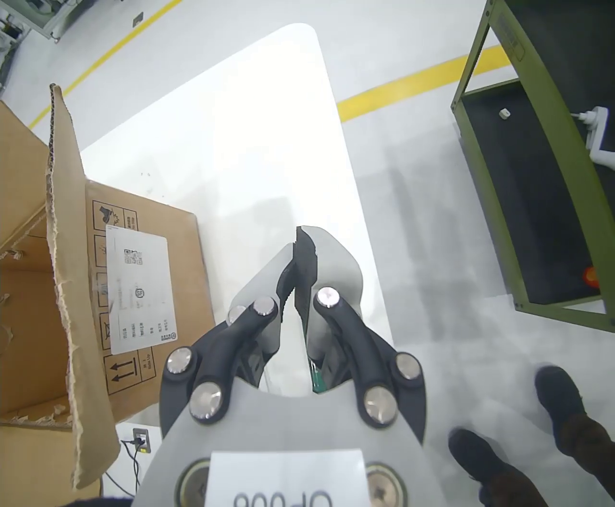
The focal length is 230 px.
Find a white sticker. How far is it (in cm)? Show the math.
Position in the image: (141, 312)
Edge pixels: (136, 231), (144, 347)
Size in the image = √((144 - 136)² + (347 - 231)²) = 116 px
Actual size ≈ 12.1 cm
Distance from the camera = focal length × actual size / size in the image = 230 × 12.1 / 116 = 24.0 cm
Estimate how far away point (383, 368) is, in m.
0.066
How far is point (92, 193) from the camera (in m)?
0.205
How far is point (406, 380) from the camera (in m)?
0.065
